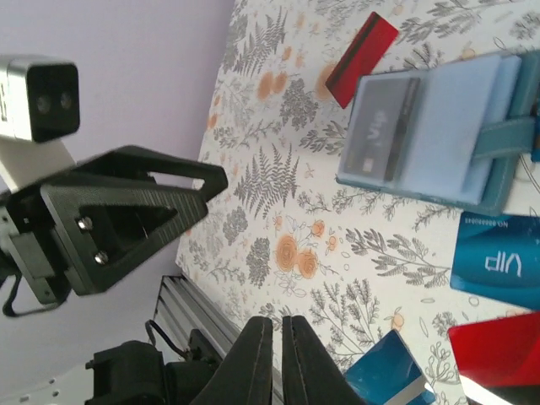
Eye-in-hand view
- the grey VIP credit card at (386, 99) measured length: 84 mm
